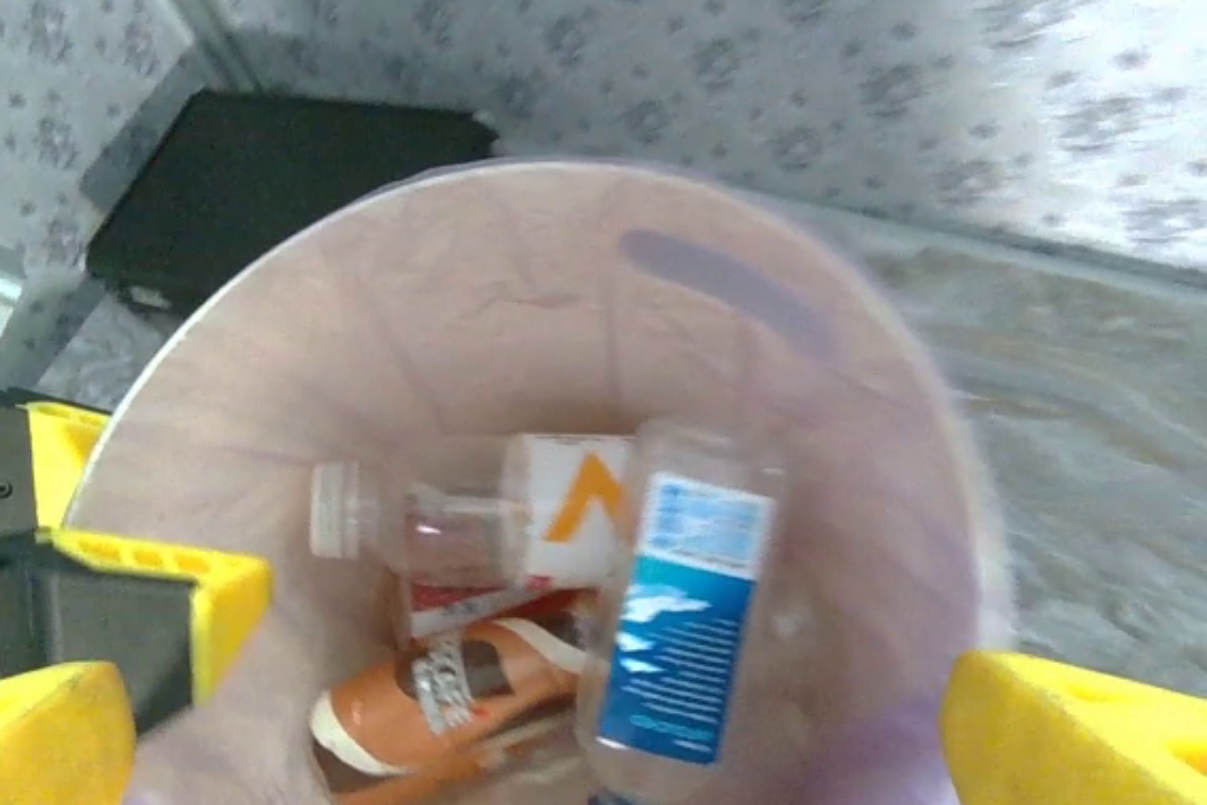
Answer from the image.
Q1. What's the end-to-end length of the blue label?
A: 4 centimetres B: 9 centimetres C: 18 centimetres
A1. B

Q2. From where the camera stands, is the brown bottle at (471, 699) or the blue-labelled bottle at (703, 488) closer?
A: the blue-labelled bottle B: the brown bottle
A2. A

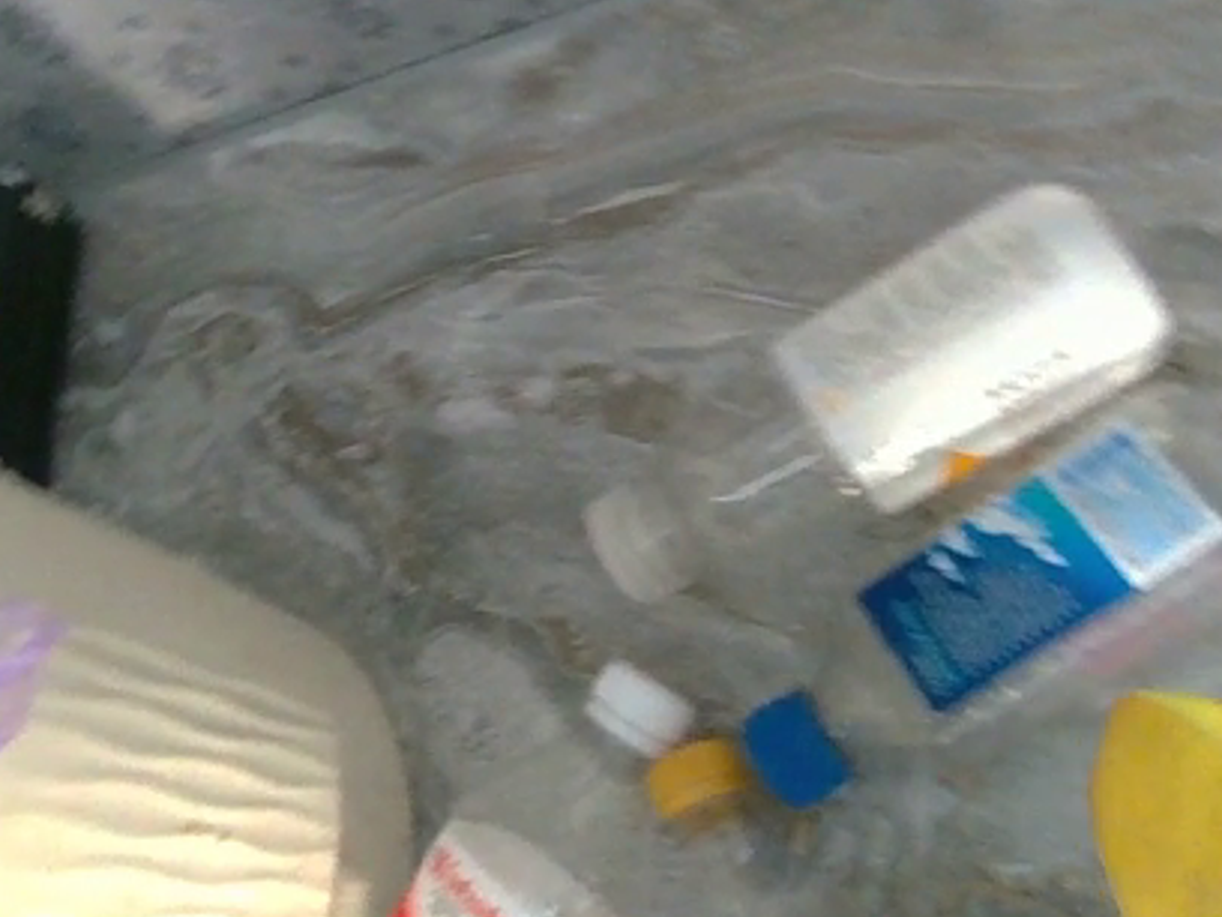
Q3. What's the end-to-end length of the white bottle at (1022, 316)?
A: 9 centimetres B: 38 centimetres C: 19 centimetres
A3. C

